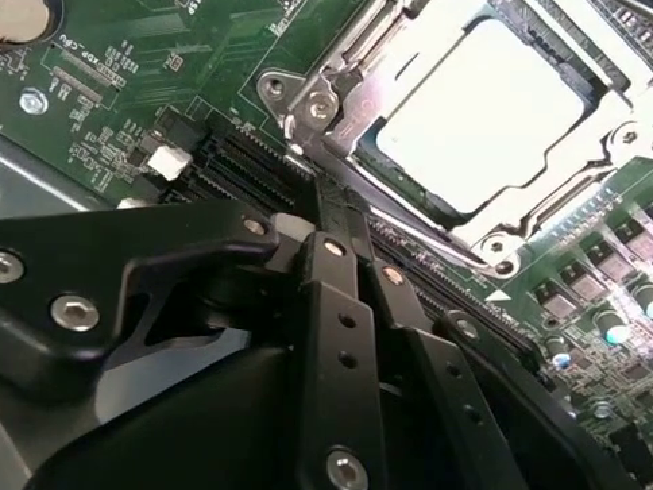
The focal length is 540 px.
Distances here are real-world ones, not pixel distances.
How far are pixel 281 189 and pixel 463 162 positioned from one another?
5.3cm

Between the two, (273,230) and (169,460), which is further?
(273,230)

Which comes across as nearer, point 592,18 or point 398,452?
point 398,452

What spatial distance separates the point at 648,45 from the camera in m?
0.14

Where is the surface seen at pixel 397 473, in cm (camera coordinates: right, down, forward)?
(1.0, 3.2, 7.5)

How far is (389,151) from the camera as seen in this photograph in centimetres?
14.7

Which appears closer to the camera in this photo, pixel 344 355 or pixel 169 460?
pixel 169 460

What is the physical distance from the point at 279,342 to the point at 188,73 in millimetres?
85

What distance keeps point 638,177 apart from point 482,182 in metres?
0.05

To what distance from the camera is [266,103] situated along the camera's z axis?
0.481ft

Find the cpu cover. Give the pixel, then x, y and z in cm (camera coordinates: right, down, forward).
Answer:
(395, 29), at (1.7, -5.3, 13.1)

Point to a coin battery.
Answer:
[12,0]

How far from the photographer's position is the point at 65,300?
6.9 cm

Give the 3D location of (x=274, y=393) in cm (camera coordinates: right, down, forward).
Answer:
(-0.8, 2.2, 7.9)

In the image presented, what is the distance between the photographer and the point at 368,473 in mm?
65

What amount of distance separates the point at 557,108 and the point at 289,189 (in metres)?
0.08

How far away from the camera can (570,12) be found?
0.439 feet

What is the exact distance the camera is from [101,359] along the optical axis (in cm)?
6.7

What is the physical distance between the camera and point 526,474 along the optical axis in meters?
0.10

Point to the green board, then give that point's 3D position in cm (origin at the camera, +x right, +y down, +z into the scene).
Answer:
(201, 41), at (-3.3, -5.4, 13.9)
